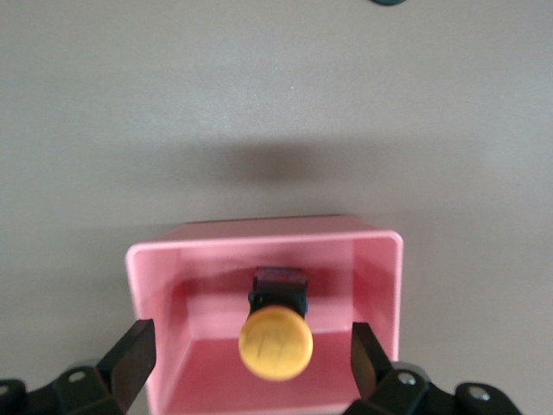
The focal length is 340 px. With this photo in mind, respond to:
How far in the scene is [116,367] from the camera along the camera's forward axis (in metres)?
0.11

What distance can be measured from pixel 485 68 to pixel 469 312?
0.19 m

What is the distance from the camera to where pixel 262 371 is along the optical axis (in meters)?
0.17

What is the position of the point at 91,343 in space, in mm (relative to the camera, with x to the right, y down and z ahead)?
(-146, 105, 257)

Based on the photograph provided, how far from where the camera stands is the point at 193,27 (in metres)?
0.22

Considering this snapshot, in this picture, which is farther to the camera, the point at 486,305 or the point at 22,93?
the point at 486,305

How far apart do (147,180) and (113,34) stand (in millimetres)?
97

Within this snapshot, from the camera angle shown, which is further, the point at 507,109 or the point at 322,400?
the point at 507,109

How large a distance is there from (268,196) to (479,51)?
0.586 feet

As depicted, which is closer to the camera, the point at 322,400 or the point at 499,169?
the point at 322,400

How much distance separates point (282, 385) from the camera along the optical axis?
216mm

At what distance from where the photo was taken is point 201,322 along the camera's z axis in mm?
256

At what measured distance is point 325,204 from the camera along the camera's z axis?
0.24 meters

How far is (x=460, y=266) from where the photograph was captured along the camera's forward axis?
26.0cm

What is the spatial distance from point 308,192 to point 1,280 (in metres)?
0.23

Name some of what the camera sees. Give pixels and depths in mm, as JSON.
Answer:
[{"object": "orange-yellow capped push button", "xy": [276, 339], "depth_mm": 171}]

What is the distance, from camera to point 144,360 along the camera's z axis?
13.8 cm

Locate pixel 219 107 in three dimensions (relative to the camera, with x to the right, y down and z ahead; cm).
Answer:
(-4.0, -6.9, 22.9)
